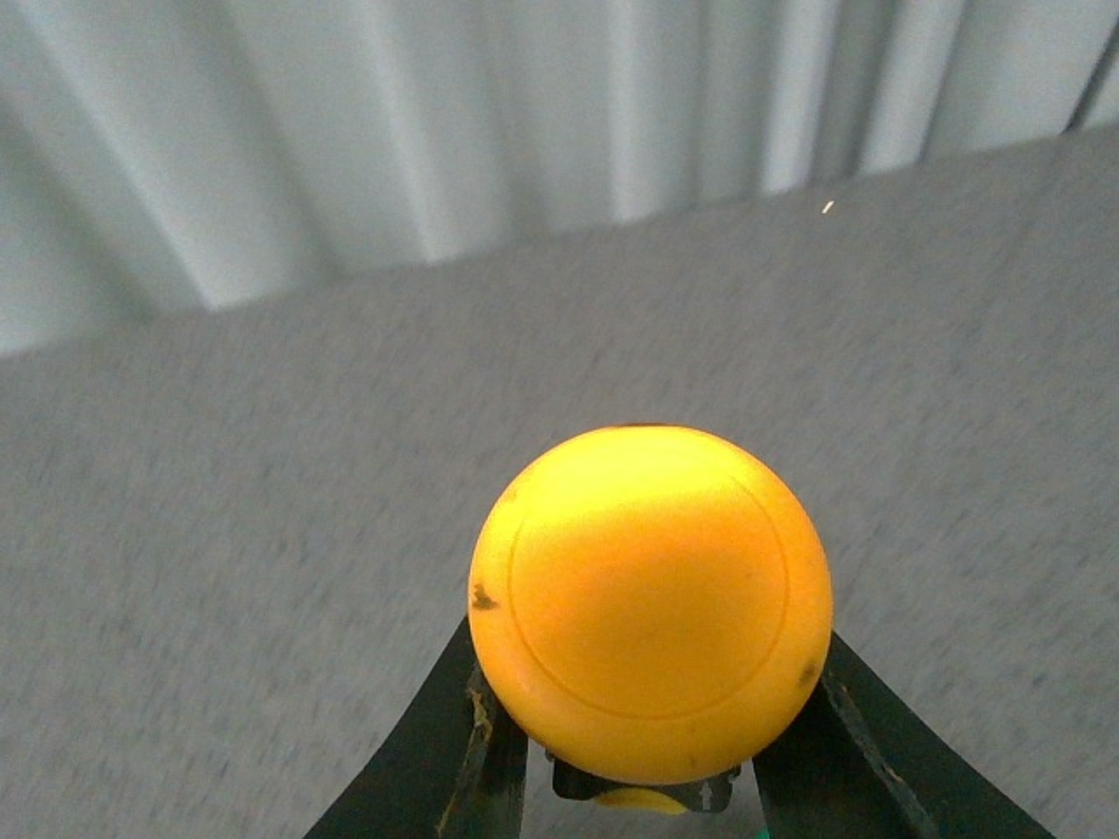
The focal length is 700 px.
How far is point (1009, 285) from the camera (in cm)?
43.4
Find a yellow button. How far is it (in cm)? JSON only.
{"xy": [651, 589], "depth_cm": 6.8}
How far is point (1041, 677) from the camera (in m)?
0.28
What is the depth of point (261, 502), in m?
0.38
